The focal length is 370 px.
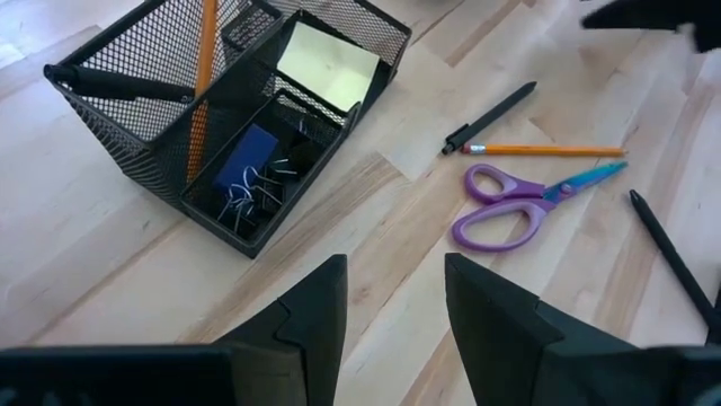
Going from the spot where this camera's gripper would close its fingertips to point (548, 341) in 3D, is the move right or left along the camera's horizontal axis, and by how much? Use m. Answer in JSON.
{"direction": "right", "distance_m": 0.020}

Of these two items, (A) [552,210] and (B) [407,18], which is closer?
(A) [552,210]

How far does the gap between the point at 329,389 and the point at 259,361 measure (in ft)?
0.149

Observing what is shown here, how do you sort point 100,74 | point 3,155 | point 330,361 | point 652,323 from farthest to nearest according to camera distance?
point 652,323 → point 3,155 → point 100,74 → point 330,361

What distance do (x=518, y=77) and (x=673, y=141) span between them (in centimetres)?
18.8

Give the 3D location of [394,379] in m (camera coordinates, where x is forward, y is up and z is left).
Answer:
(0.237, -0.113, -0.020)

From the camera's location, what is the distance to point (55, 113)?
246mm

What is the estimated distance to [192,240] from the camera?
0.238m

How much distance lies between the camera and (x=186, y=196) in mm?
215

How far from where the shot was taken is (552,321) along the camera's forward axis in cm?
6.5

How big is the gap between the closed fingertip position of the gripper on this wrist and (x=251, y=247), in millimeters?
128

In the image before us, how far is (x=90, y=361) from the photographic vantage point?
35 millimetres

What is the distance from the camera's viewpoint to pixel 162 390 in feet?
0.118

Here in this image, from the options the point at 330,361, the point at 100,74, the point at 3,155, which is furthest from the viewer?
the point at 3,155

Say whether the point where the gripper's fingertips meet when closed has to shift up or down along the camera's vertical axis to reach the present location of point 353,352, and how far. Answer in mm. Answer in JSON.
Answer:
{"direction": "down", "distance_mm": 76}

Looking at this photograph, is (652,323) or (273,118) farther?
(652,323)

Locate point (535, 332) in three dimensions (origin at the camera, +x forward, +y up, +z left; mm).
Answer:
(62, -22, -29)

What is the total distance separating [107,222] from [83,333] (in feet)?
0.218

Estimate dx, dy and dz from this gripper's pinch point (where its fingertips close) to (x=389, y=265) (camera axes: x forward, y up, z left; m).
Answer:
(0.155, -0.024, -0.008)

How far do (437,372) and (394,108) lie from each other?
0.211 m

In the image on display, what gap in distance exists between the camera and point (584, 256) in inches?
12.12

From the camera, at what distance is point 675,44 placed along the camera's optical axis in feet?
1.507

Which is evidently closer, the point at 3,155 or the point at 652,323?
the point at 3,155

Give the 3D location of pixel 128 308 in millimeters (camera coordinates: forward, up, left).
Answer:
(216, -61, 140)

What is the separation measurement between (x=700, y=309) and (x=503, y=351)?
0.363 m

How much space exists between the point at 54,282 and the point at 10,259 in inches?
1.10

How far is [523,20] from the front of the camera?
403mm
